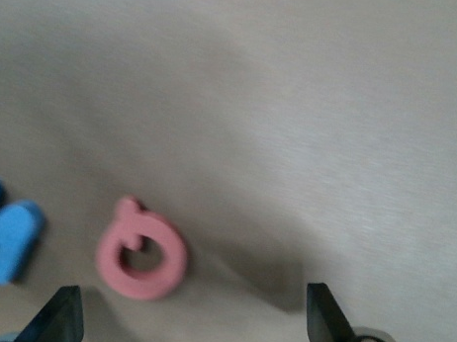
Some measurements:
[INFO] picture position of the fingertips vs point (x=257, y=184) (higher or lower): lower
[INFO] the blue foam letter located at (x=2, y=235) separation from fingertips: 7.9 centimetres
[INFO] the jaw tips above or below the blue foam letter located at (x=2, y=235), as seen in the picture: below
